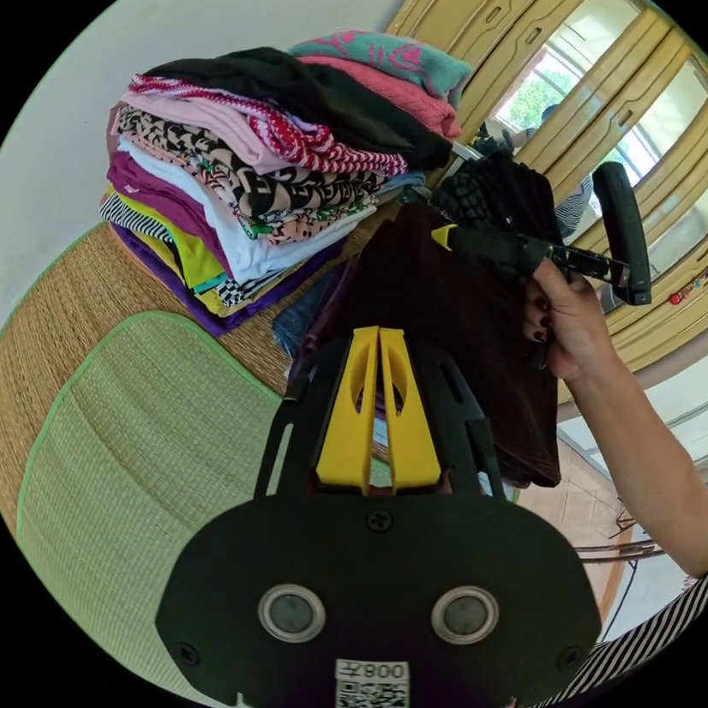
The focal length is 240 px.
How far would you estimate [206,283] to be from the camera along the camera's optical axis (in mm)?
270

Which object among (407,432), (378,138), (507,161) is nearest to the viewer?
(407,432)

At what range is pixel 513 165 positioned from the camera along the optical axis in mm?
325

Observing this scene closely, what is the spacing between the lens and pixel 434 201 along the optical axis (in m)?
0.47

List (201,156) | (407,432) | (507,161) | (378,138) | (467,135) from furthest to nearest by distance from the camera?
1. (467,135)
2. (507,161)
3. (378,138)
4. (201,156)
5. (407,432)

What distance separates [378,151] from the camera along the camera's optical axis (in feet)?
0.84

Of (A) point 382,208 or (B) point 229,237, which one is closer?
(B) point 229,237

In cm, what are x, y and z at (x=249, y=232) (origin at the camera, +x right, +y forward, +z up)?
(-10.5, 20.7, 11.5)

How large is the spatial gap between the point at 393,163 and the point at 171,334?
1.464ft

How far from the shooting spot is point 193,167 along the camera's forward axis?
0.589 ft

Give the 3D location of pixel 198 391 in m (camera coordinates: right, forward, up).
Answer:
(-0.236, 0.325, -0.058)

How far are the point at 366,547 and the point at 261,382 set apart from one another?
35.1cm

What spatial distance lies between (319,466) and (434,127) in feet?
2.04

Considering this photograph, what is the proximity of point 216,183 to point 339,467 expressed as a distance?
273mm

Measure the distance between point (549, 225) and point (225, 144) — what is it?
56.6cm

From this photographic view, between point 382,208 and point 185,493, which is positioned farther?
point 382,208

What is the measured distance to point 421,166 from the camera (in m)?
0.43

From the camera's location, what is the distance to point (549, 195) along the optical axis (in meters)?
0.32

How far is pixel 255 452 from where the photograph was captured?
1.062 feet

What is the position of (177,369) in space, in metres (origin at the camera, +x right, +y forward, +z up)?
(-0.275, 0.321, -0.028)

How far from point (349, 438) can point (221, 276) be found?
0.29 meters

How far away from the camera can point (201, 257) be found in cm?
23.8

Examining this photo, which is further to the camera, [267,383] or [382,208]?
[382,208]
